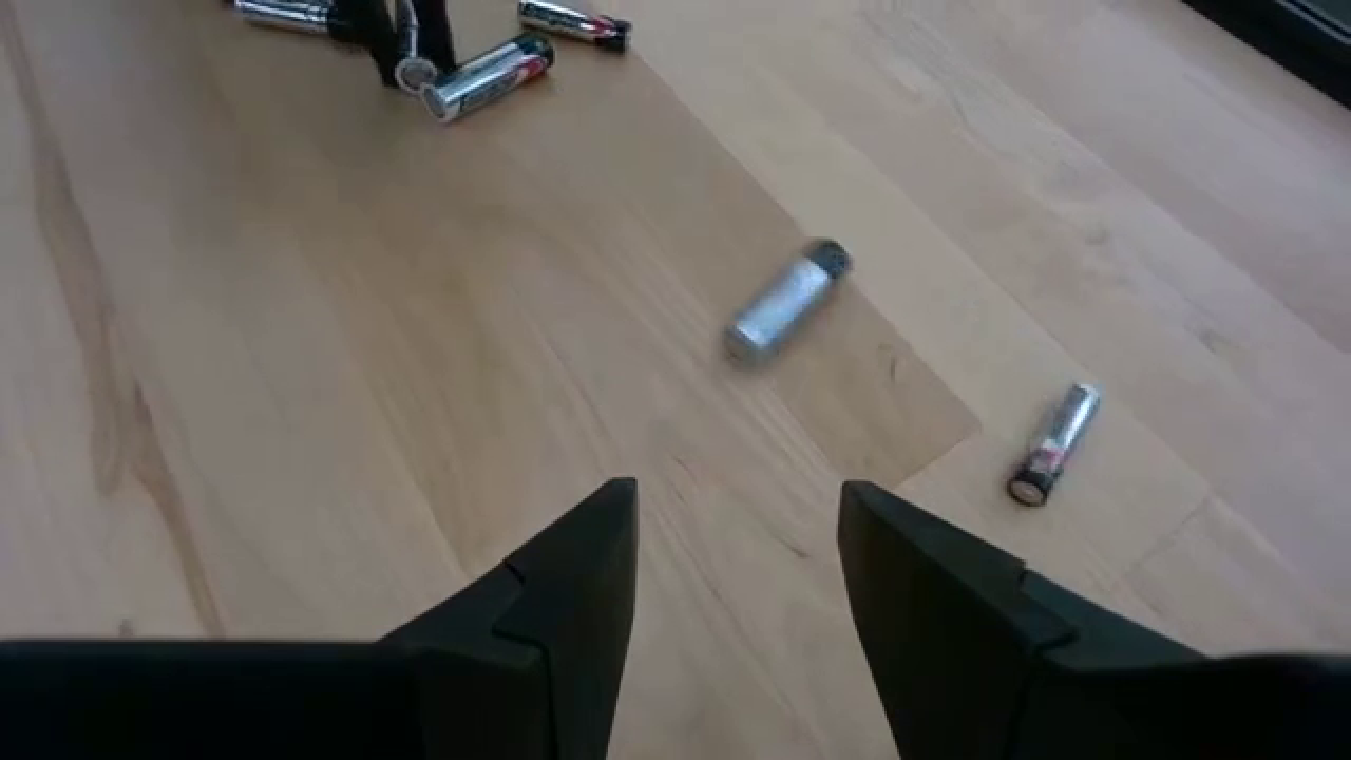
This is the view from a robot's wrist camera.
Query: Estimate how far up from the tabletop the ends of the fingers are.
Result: Around 0.060 m.
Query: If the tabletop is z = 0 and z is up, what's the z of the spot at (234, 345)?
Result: Around 0.000 m.
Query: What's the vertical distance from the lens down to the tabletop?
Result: Around 0.160 m.
